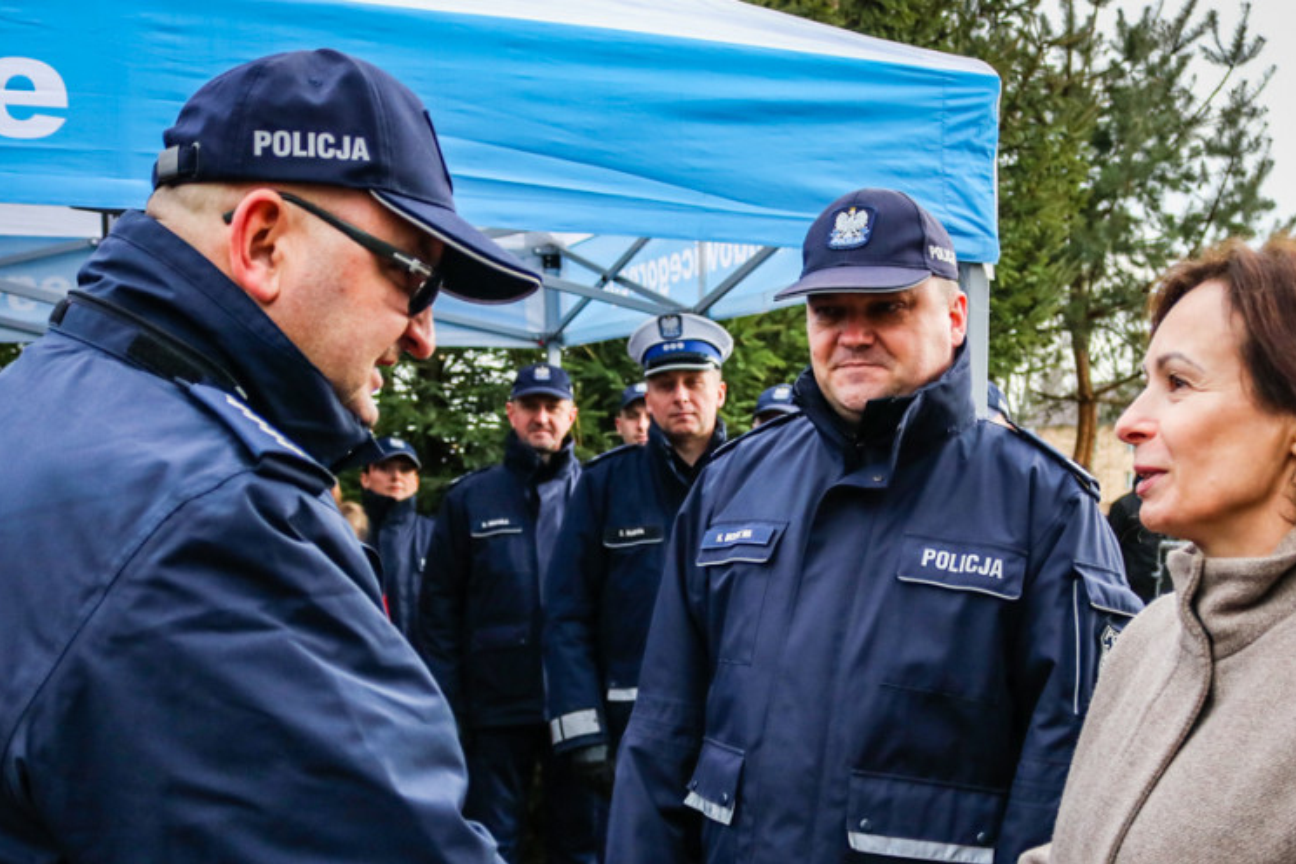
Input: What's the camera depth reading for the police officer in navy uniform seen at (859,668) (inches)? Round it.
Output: 63
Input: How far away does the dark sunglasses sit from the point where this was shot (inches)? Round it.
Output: 47
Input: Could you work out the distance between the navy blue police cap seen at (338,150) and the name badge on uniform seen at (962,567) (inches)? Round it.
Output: 28
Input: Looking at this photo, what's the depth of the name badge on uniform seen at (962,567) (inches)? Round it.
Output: 63
